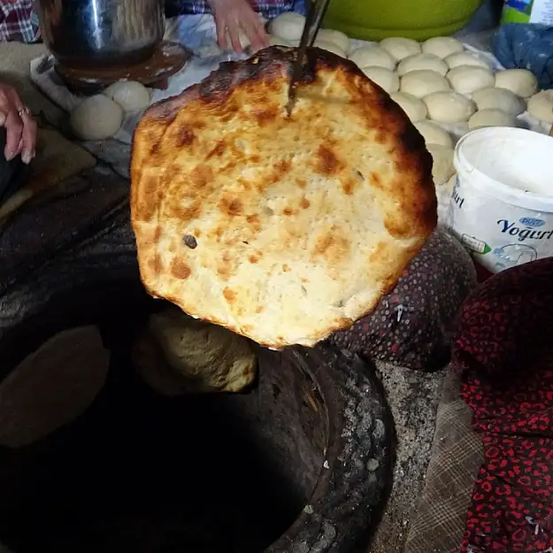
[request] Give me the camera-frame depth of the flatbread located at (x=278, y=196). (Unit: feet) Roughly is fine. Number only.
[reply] 3
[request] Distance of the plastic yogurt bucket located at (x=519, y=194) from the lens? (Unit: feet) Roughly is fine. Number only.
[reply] 4
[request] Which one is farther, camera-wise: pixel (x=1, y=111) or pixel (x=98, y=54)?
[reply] pixel (x=98, y=54)
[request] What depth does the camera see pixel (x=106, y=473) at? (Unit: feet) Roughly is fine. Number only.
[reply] 5
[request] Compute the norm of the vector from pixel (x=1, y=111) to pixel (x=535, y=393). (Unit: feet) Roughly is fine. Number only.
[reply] 3
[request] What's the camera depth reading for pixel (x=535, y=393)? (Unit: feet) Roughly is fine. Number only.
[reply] 3
